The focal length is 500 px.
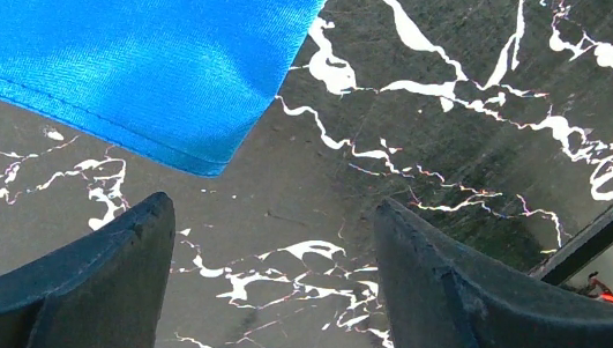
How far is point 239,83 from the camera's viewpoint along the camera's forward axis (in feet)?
0.50

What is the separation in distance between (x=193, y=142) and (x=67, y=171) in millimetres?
45

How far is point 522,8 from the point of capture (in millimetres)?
169

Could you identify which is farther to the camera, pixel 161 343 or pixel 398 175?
pixel 161 343

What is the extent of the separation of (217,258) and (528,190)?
0.14 meters

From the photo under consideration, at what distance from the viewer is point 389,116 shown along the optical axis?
0.606 feet

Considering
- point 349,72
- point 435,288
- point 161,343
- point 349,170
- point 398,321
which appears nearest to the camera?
point 435,288

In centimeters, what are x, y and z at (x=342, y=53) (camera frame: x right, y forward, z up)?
(1.2, 16.2, 3.9)

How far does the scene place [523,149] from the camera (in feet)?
0.71

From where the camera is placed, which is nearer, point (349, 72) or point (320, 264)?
point (349, 72)

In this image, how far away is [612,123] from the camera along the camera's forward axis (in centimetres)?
22.2

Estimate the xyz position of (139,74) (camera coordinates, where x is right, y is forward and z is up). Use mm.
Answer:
(-49, 141, 29)

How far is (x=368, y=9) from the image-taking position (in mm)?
154

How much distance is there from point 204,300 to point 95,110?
0.11 meters

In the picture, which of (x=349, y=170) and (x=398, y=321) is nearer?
(x=398, y=321)

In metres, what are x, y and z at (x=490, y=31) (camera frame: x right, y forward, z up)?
(0.063, 0.172, 0.049)

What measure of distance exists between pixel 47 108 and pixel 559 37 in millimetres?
174

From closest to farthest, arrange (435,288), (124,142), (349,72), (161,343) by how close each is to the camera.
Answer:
(435,288) → (124,142) → (349,72) → (161,343)

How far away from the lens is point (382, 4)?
0.505ft

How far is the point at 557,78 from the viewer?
0.640 ft

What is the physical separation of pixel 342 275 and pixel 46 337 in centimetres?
18.4

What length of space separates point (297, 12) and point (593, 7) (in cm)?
11.1

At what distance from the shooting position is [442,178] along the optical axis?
0.708 ft
